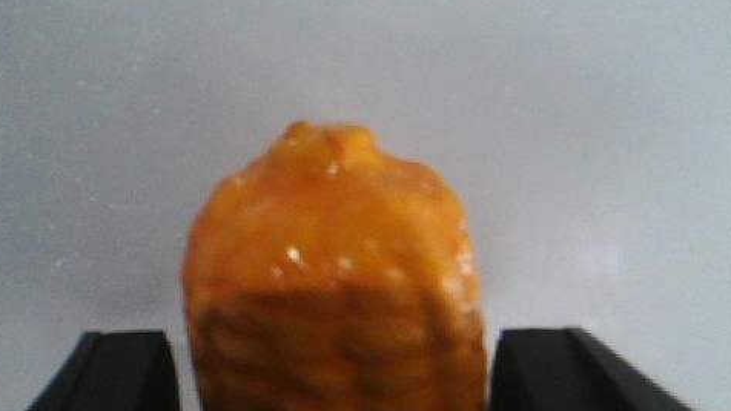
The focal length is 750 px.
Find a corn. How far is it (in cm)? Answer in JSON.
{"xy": [337, 328], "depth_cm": 9.4}
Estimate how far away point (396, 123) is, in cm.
13.2
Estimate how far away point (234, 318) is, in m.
0.096
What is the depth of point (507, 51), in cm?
13.1
